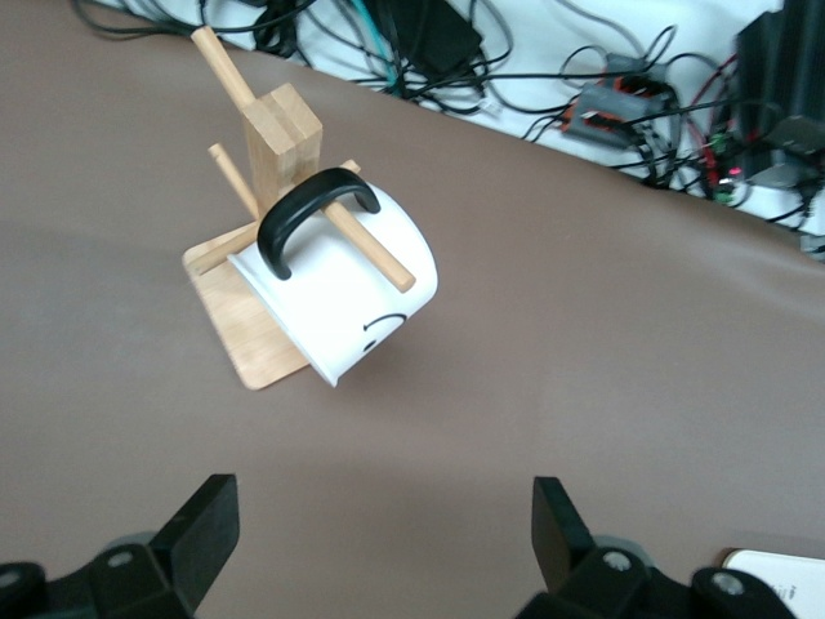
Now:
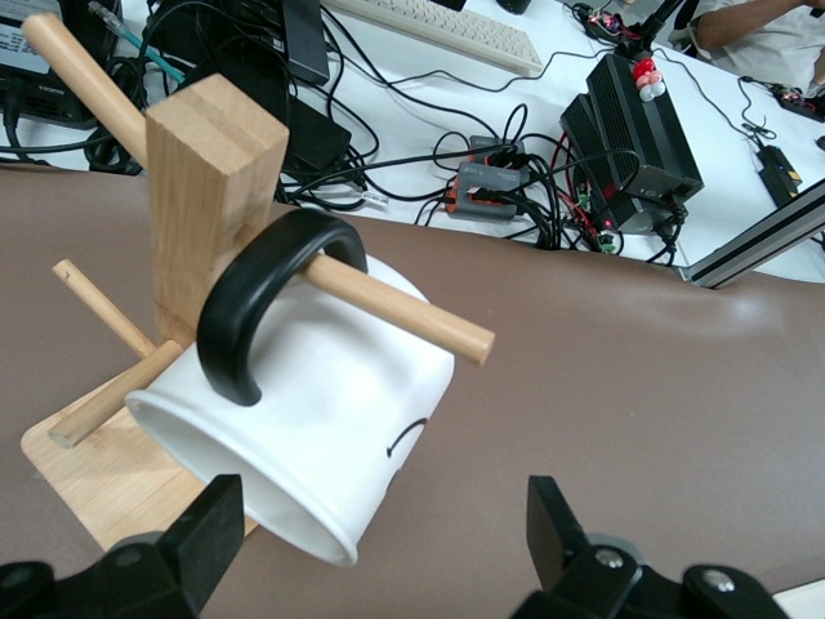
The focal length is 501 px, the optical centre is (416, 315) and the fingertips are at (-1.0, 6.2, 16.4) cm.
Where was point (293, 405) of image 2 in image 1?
[308, 285]
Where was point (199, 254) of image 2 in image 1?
[271, 184]
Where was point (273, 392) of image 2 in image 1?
[299, 275]
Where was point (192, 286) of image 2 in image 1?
[270, 197]
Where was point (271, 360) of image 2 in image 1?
[303, 255]
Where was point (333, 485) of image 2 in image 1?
[321, 337]
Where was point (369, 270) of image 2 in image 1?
[380, 210]
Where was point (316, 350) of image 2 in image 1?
[332, 255]
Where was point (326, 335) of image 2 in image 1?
[341, 248]
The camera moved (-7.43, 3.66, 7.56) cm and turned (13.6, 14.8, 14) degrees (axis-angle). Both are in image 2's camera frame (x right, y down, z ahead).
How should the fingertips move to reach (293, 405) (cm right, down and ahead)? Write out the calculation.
Same point in image 1: (308, 285)
Lens distortion: small
Corrected for the turn = (308, 285) rotated by (-13.6, -14.8, -14) degrees = (169, 455)
Disparity in x = 169 − 293 = -124 px
Pixels from centre = 169 − 416 = -247 px
Depth = (focal length × move right − pixels from centre × move ahead) ÷ disparity = (501 × (-7.43) − (-247) × 7.56) ÷ (-124) = (-3722.43 − (-1867.32)) ÷ (-124) = -1855.11 ÷ (-124) = 15.0 cm
Right of the camera = (x − centre x) × depth ÷ focal length = (293 − 416) × 15.0 ÷ 501 = -3.7 cm
Down from the camera = (y − centre y) × depth ÷ focal length = (405 − 315) × 15.0 ÷ 501 = 2.7 cm
Offset = (right, down, depth) − fingertips = (-3.7, 2.7, 15.0) − (-1.0, 6.2, 16.4) = (-2.7, -3.5, -1.4) cm
If I closed now, would that point be between the fingertips? no
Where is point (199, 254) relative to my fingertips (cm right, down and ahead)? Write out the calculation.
Same point in image 1: (271, 184)
Lens distortion: small
Corrected for the turn = (271, 184) rotated by (-13.6, -14.8, -14) degrees = (106, 356)
Disparity in y = 356 − 254 = 102 px
Pixels from centre = 356 − 315 = 41 px
Depth = (focal length × move down − pixels from centre × move ahead) ÷ disparity = (501 × 3.66 − 41 × 7.56) ÷ 102 = (1833.66 − 309.96) ÷ 102 = 1523.7 ÷ 102 = 14.9 cm
Right of the camera = (x − centre x) × depth ÷ focal length = (199 − 416) × 14.9 ÷ 501 = -6.5 cm
Down from the camera = (y − centre y) × depth ÷ focal length = (254 − 315) × 14.9 ÷ 501 = -1.8 cm
Offset = (right, down, depth) − fingertips = (-6.5, -1.8, 14.9) − (-1.0, 6.2, 16.4) = (-5.5, -8.0, -1.5) cm
If I closed now, would that point be between the fingertips? no
